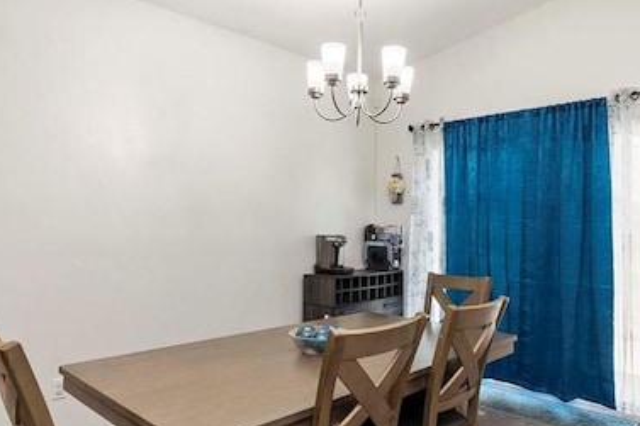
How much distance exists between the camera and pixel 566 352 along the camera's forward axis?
3.36 meters

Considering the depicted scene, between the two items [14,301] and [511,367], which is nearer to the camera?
[14,301]

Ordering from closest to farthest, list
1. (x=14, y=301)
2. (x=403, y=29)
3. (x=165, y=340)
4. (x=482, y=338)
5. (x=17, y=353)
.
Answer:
(x=17, y=353), (x=482, y=338), (x=14, y=301), (x=165, y=340), (x=403, y=29)

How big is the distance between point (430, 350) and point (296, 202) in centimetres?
218

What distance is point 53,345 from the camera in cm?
282

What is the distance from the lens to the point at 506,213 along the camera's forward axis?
3757 mm

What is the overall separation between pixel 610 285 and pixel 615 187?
2.16 feet

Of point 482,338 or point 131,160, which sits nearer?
point 482,338

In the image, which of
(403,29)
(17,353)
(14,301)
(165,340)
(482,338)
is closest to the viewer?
(17,353)

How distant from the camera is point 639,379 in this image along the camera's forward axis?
10.2 ft

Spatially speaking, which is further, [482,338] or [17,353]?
[482,338]

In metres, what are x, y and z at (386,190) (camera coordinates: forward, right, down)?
(4.71, 0.64, -0.20)

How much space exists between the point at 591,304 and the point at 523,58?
1.89m

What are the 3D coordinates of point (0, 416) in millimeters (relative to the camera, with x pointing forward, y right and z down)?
(2633, -1681, 1084)

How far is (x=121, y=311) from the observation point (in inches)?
121

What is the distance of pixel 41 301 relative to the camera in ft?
9.17

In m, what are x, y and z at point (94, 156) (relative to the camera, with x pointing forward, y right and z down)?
(3.03, -1.32, -0.32)

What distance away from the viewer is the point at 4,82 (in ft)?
8.94

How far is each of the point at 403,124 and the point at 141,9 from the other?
2334 mm

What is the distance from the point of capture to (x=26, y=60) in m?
2.80

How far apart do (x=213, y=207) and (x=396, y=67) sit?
1.84 metres

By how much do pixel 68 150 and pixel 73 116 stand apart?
20 cm

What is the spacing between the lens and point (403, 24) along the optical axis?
3.86 metres
